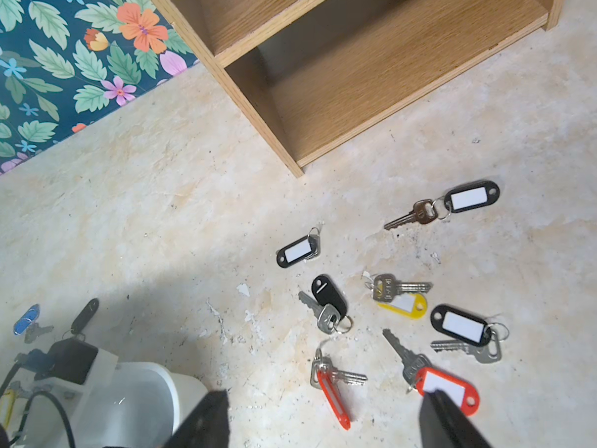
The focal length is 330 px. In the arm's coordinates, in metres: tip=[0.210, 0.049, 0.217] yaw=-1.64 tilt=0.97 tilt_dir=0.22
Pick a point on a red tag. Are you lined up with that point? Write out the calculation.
Red tag: pixel (433, 380)
Spot straight below the gripper: (417, 400)
Gap right in the image ≈ 0.015 m
Gap up in the image ≈ 0.014 m
Image right, in the arm's axes = (cos(yaw), sin(yaw)) = (cos(-1.64), sin(-1.64)) = (-0.069, -0.998)
Image up, in the arm's axes = (-sin(yaw), cos(yaw)) = (0.998, -0.069)
Move = gap right * image right + gap up * image up = 0.015 * (-0.069, -0.998) + 0.014 * (0.998, -0.069) = (0.013, -0.016) m
New position = tip + move = (0.210, 0.049) + (0.013, -0.016) = (0.223, 0.033) m
Distance to move = sqrt(0.013^2 + (-0.016)^2) = 0.021 m
Lined up (within 0.02 m)? 0.021 >= 0.02, so no
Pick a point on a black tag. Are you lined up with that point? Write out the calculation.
Black tag: pixel (327, 295)
Spot straight below the gripper: (417, 400)
Gap right in the image ≈ -0.075 m
Gap up in the image ≈ 0.086 m
Image right, in the arm's axes = (cos(yaw), sin(yaw)) = (cos(-1.64), sin(-1.64)) = (-0.069, -0.998)
Image up, in the arm's axes = (-sin(yaw), cos(yaw)) = (0.998, -0.069)
Move = gap right * image right + gap up * image up = -0.075 * (-0.069, -0.998) + 0.086 * (0.998, -0.069) = (0.091, 0.069) m
New position = tip + move = (0.210, 0.049) + (0.091, 0.069) = (0.301, 0.118) m
Distance to move = sqrt(0.091^2 + 0.069^2) = 0.114 m
Lined up (within 0.02 m)? 0.114 >= 0.02, so no
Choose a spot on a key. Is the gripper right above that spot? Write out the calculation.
Key: pixel (423, 213)
Spot straight below the gripper: (417, 400)
Gap right in the image ≈ 0.025 m
Gap up in the image ≈ 0.154 m
Image right, in the arm's axes = (cos(yaw), sin(yaw)) = (cos(-1.64), sin(-1.64)) = (-0.069, -0.998)
Image up, in the arm's axes = (-sin(yaw), cos(yaw)) = (0.998, -0.069)
Move = gap right * image right + gap up * image up = 0.025 * (-0.069, -0.998) + 0.154 * (0.998, -0.069) = (0.152, -0.036) m
New position = tip + move = (0.210, 0.049) + (0.152, -0.036) = (0.362, 0.013) m
Distance to move = sqrt(0.152^2 + (-0.036)^2) = 0.156 m
Lined up (within 0.02 m)? 0.156 >= 0.02, so no
